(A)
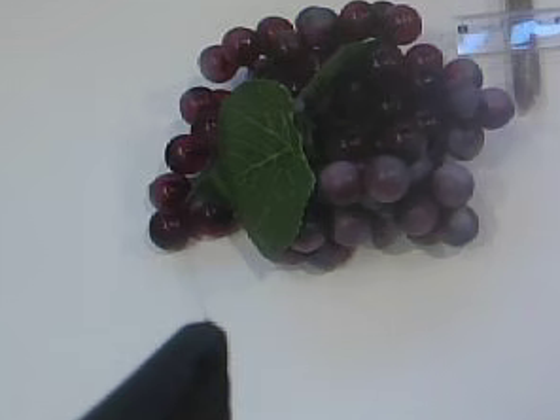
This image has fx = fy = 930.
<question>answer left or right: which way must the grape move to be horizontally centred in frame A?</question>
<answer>Left</answer>
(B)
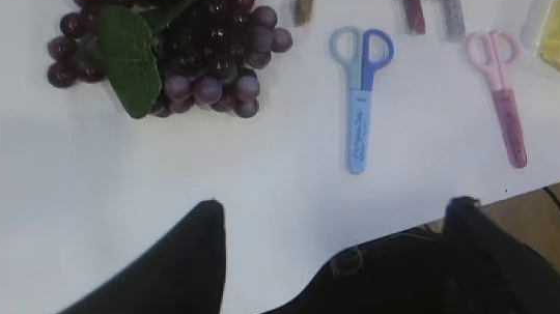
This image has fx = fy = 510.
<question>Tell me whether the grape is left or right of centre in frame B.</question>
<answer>Left</answer>
